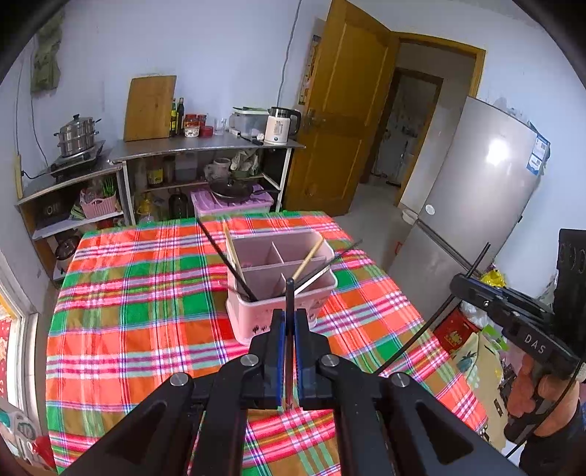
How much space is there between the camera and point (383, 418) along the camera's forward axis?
0.185 feet

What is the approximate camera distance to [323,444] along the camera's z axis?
8.33 inches

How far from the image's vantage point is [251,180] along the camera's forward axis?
164.8 cm

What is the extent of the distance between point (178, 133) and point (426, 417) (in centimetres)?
165.7

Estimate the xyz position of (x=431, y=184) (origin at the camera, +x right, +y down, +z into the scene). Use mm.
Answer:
(1790, -732, 2492)

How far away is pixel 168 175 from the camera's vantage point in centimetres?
135.9

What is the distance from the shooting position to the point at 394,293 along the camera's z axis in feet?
1.560

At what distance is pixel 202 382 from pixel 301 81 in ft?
6.624

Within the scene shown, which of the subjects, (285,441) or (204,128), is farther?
(204,128)

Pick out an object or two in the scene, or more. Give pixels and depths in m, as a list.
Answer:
- black chopstick (289, 305): 0.124 m
- pink utensil holder (257, 316): 0.288 m
- kettle (281, 126): 1.268 m

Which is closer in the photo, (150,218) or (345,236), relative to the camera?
(345,236)

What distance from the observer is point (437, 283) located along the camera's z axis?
105.3 centimetres

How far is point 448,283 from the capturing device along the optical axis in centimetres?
98.9

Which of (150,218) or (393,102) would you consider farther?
(393,102)

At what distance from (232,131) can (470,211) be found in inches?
61.22

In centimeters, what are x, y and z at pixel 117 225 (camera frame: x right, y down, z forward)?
(-111.7, -10.6, 113.7)

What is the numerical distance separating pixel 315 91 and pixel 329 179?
31.31 inches

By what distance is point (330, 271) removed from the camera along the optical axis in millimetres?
344
